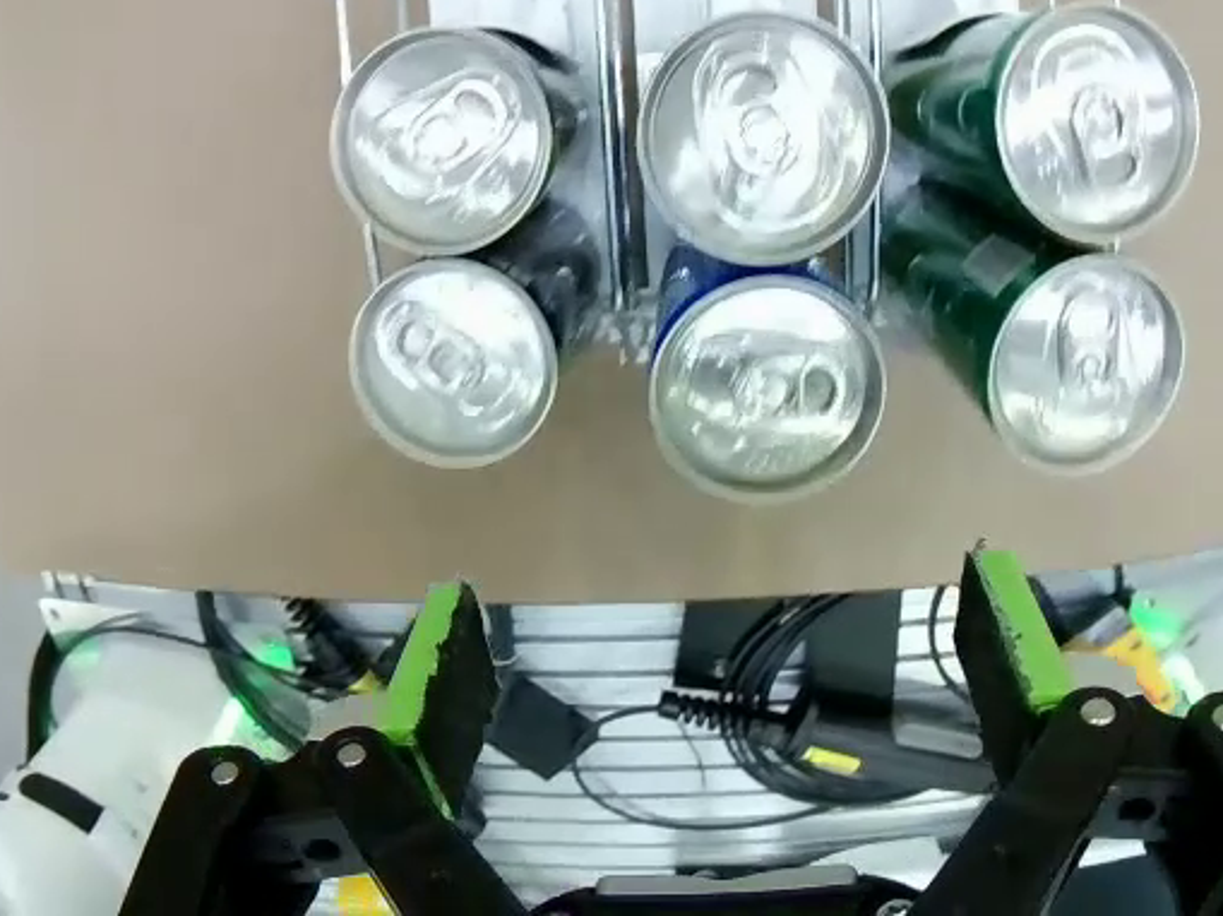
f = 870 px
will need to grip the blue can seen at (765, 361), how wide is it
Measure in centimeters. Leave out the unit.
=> 5.1
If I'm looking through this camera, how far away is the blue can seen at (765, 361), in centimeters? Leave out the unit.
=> 18.8
